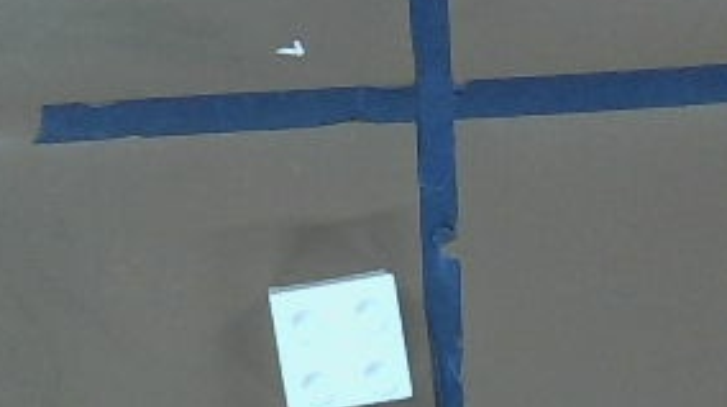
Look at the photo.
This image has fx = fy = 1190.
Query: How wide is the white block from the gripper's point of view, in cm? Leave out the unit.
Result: 3.3
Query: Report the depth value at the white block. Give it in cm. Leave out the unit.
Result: 31.2
